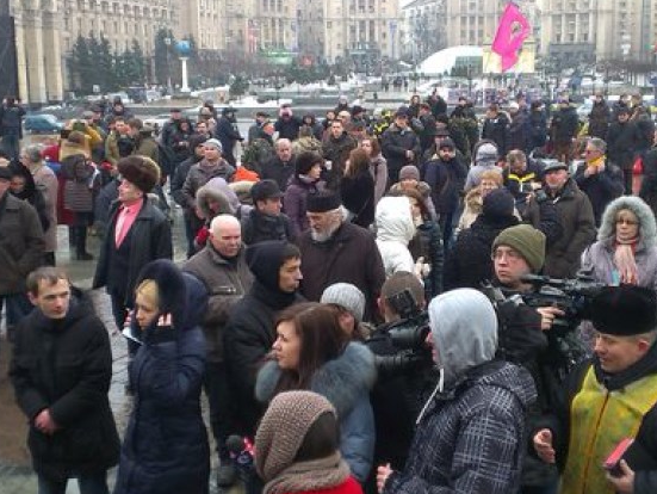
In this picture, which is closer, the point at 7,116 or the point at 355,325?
the point at 355,325

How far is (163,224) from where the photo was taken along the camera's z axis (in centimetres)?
618

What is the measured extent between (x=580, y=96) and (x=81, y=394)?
4737 cm

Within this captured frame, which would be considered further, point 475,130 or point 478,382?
point 475,130

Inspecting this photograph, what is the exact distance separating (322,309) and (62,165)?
8742 mm

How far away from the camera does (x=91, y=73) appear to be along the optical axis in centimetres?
7203

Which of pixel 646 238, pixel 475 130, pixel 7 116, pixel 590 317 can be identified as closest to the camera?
pixel 590 317

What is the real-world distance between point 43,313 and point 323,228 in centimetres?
174

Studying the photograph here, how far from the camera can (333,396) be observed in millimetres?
3214

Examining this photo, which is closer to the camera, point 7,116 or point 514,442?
point 514,442

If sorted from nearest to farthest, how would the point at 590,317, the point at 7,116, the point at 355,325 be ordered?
the point at 590,317, the point at 355,325, the point at 7,116

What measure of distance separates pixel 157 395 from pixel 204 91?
6477 centimetres

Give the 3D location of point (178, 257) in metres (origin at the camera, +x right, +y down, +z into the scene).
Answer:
(-1.96, 0.13, 11.50)

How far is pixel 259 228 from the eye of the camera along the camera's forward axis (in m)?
6.16

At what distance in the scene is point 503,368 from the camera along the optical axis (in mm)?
2896

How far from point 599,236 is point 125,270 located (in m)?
3.20

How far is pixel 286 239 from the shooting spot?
6.29m

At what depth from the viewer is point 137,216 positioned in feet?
20.1

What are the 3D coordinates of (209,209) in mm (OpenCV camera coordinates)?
(-860, -271, 6353)

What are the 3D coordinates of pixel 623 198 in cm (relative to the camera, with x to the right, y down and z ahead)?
(178, -29, 530)

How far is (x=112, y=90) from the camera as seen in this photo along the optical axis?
7258 cm

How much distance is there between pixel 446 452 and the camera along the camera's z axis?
286cm

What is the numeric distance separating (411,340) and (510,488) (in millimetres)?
727
